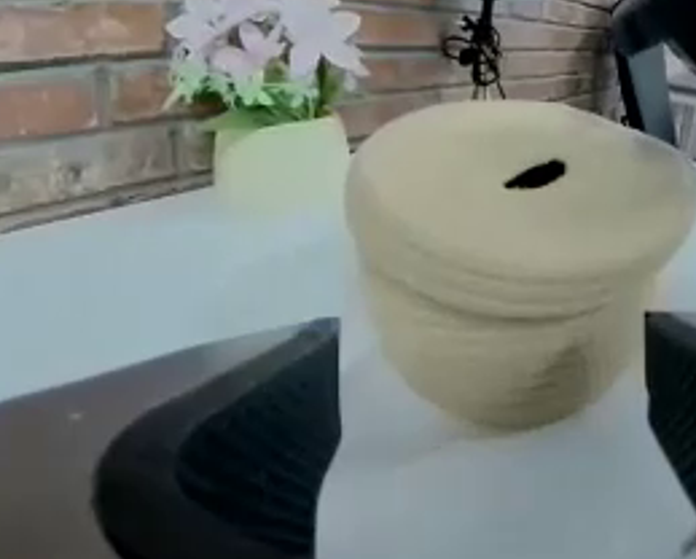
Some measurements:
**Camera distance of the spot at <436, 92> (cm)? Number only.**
55.5

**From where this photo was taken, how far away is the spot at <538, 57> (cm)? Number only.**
66.7

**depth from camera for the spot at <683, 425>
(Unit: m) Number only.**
0.066

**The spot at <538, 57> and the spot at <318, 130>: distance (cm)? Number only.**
59.6

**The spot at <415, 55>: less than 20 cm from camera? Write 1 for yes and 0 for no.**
0

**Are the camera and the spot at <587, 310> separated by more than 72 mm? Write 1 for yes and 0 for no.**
1

